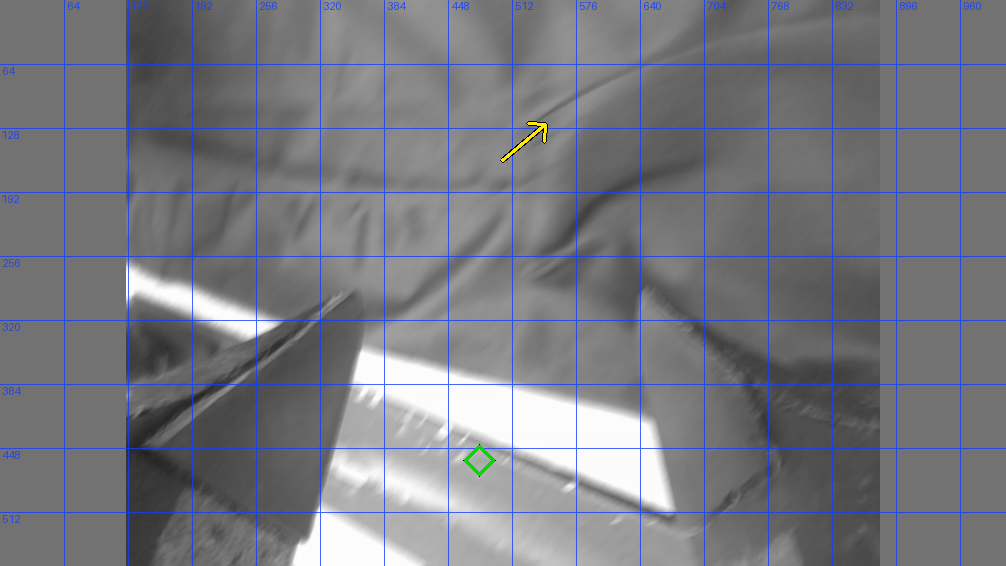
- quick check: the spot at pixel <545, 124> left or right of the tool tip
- I'm going with right.
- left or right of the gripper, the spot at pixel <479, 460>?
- Left!
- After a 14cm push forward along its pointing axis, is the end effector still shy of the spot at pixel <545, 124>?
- No
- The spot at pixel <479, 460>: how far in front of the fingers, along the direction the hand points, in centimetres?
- 1.2cm.
